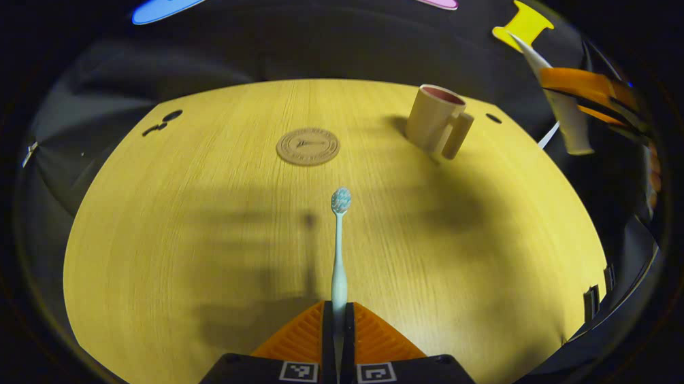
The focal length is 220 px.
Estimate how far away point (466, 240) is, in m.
0.221
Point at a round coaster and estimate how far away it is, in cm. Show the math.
Location: (306, 147)
Opposite edges: (276, 146), (339, 146)
Apparent size = 339 − 276 = 63 px
Physical size ≈ 8.9 cm
Distance = focal length × physical size / apparent size = 220 × 8.9 / 63 = 31.1 cm
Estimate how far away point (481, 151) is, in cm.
33.8
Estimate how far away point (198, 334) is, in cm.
13.7
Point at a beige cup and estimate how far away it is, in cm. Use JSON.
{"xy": [440, 124], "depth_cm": 26.9}
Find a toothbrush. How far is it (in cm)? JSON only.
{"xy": [339, 204], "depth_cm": 17.3}
